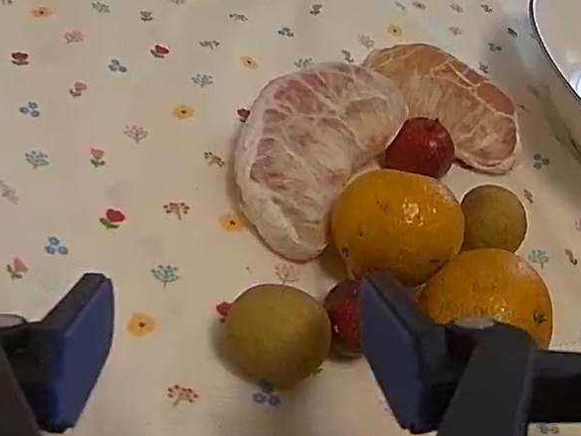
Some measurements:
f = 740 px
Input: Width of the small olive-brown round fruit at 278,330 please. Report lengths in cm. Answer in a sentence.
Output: The physical width of the small olive-brown round fruit at 278,330 comes out to 2.8 centimetres.
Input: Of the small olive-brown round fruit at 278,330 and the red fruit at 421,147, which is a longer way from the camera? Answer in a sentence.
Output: In terms of distance to the camera, between the small olive-brown round fruit at 278,330 and the red fruit at 421,147 the larger belongs to the red fruit.
